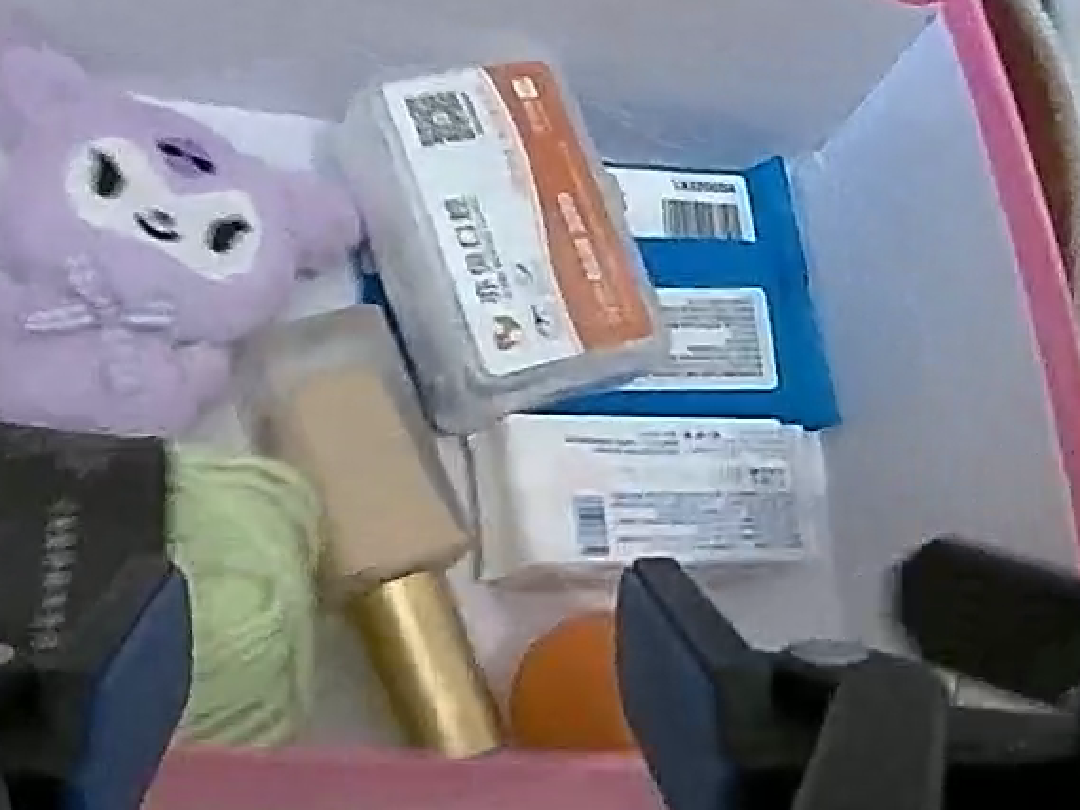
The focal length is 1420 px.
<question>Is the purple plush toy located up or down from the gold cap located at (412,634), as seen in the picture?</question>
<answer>Up</answer>
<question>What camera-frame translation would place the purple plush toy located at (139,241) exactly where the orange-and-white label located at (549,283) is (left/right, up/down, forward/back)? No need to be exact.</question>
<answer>Right by 10 cm, then down by 1 cm, then forward by 1 cm</answer>
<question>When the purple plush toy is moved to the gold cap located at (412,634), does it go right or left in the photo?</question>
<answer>Right</answer>
